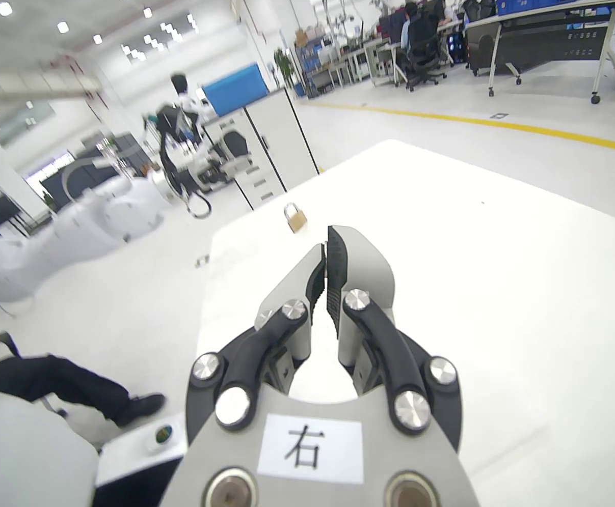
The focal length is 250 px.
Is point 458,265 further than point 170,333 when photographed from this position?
No

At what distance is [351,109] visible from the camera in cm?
440.7

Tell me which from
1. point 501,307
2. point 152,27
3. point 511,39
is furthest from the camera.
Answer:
point 152,27

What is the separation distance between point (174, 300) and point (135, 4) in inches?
247.86

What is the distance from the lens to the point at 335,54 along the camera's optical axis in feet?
17.595

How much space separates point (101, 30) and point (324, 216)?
7246mm

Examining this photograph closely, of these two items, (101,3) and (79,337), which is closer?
(79,337)

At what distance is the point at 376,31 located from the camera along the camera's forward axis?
180.90 inches

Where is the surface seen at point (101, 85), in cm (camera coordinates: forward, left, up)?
(475.4, 449.5, 364.4)

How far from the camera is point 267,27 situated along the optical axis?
5291 millimetres

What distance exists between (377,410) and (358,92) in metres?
6.590

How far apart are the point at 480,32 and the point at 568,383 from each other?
14.502ft

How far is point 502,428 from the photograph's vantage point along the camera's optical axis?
0.182m

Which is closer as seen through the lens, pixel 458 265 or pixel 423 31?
pixel 458 265

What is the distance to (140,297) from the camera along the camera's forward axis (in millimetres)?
2356

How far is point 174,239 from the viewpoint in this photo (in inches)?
121.13

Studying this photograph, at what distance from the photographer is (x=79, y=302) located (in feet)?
9.500

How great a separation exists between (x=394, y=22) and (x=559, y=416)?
229.58 inches

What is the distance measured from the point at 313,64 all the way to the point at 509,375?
703.3 cm

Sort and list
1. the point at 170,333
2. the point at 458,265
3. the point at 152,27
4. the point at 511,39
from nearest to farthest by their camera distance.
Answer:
the point at 458,265, the point at 170,333, the point at 511,39, the point at 152,27

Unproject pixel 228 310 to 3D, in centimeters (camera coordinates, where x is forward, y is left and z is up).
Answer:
(45.0, 14.4, -10.3)

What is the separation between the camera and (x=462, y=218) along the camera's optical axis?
1.163 feet

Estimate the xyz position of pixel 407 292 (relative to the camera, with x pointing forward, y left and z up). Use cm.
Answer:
(30.9, -13.0, -5.0)
